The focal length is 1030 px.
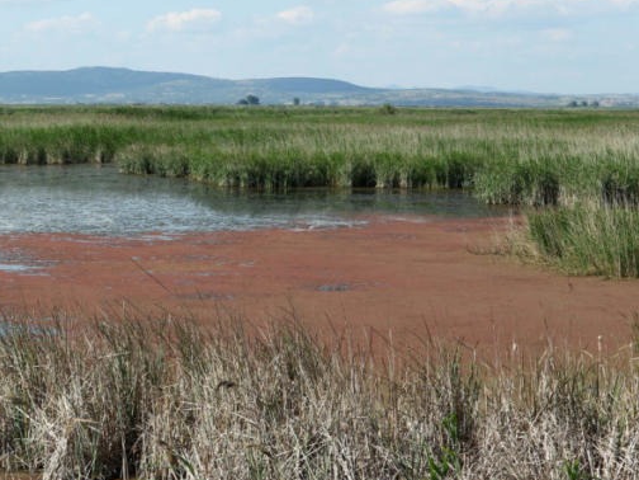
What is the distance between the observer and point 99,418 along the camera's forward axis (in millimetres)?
5322

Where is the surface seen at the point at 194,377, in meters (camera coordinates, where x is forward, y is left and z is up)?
(5.33, 0.65, -0.72)

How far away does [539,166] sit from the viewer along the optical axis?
23.4 m

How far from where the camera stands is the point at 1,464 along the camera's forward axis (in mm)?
5374

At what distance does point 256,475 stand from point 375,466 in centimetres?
54

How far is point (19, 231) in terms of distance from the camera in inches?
638

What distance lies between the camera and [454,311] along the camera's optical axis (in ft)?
32.7

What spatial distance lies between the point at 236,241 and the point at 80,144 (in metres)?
21.2

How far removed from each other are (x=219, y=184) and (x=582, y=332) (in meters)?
18.5

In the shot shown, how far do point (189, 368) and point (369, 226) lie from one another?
12.4 m

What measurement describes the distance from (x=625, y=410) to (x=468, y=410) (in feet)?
2.43

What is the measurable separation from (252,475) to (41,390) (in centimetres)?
170

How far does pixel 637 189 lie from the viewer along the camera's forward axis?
21423mm

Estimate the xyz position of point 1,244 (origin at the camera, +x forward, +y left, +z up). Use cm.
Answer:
(1471, 466, -7)

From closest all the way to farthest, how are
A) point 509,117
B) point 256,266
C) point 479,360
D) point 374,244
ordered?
point 479,360 → point 256,266 → point 374,244 → point 509,117

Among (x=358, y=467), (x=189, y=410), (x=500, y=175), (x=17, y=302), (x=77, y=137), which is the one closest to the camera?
(x=358, y=467)

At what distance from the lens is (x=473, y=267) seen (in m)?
13.2

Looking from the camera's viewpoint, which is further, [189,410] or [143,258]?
[143,258]

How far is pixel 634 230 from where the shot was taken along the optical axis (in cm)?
1236

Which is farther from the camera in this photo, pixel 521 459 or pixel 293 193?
pixel 293 193

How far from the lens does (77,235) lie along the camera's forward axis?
1586 centimetres

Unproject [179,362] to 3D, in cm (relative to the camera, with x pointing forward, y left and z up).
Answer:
(562, 77, -67)

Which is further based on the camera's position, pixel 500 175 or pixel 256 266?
pixel 500 175
